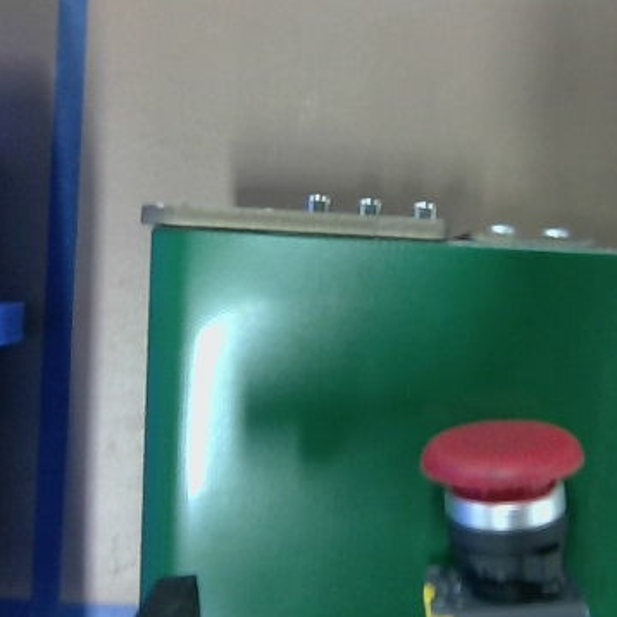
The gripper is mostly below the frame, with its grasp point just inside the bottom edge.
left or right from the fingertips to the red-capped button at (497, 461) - right
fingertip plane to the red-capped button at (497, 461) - 5.2 centimetres
